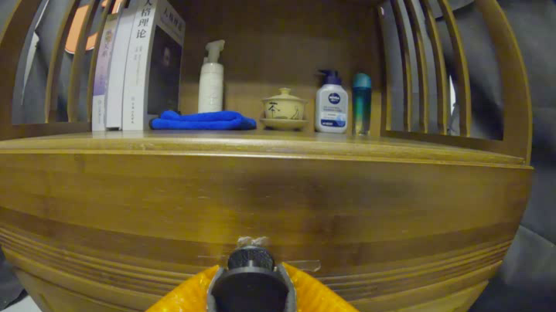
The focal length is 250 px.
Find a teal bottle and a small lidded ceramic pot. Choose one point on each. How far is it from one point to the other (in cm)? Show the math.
Teal bottle: at (363, 101), depth ≈ 45.0 cm
Small lidded ceramic pot: at (283, 110), depth ≈ 40.2 cm
Difference in the image plane ≈ 17.6 cm
Depth difference = 45.0 - 40.2 = 4.8 cm
Distance = √(difference in the image plane² + depth difference²) = √(17.6² + 4.8²) = 18.2 cm
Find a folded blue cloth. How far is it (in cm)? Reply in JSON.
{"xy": [202, 120], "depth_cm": 34.5}
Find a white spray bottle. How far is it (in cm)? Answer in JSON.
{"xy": [211, 78], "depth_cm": 42.0}
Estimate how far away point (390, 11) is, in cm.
35.3
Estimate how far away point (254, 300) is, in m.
0.103
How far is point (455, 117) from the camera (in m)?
0.246
